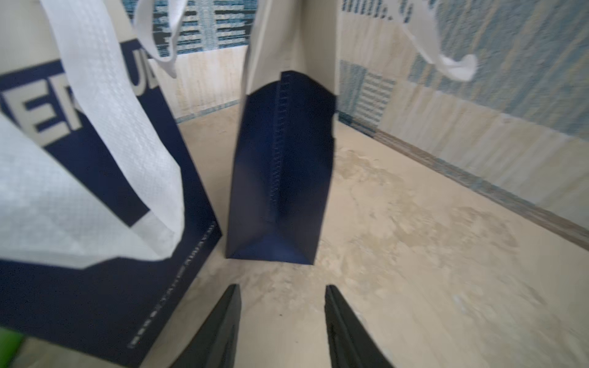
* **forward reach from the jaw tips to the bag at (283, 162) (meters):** 0.080
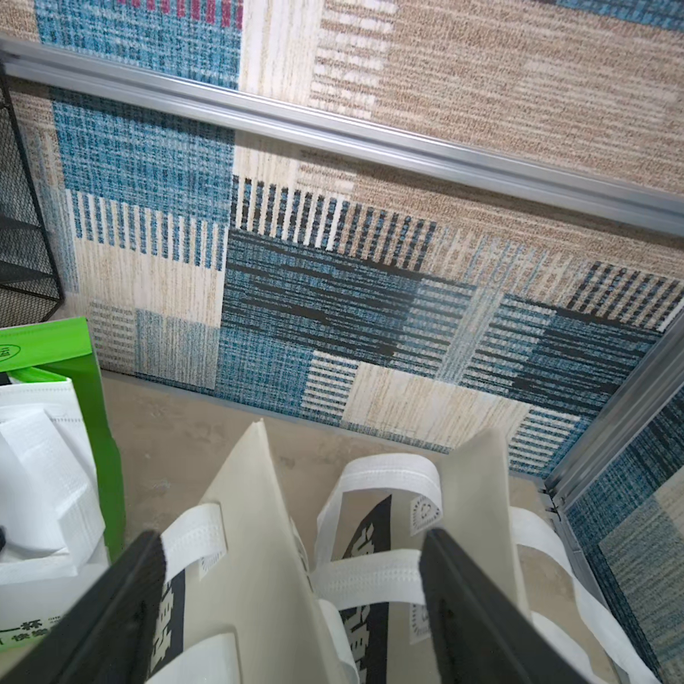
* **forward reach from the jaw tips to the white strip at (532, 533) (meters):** 0.093
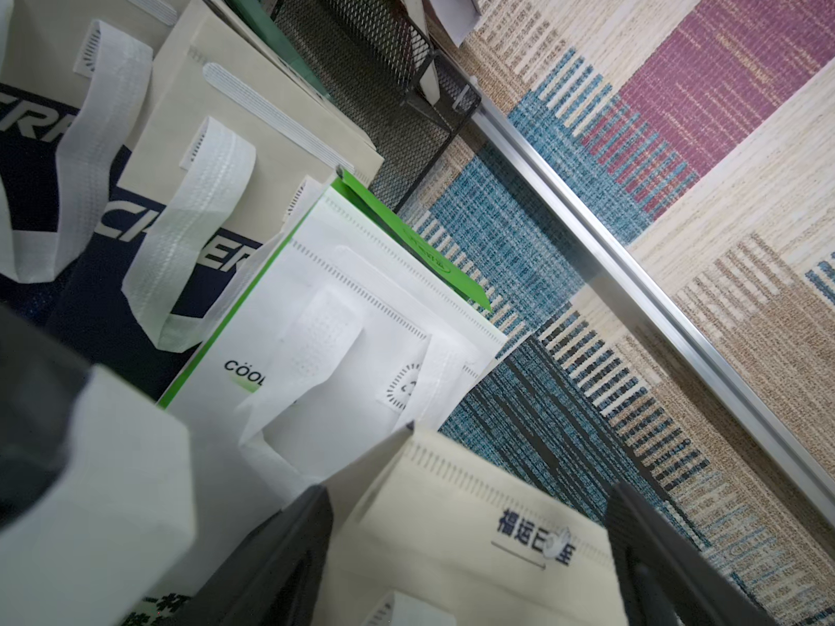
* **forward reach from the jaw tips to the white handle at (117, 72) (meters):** 0.150
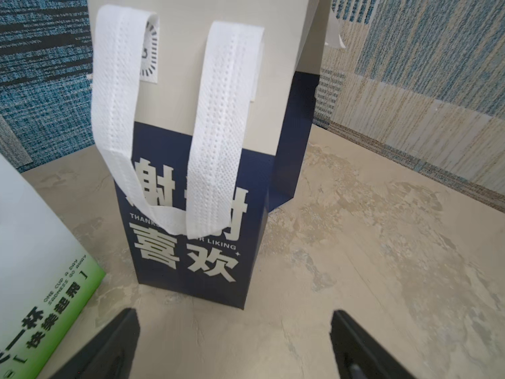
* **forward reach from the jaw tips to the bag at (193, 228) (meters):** 0.048
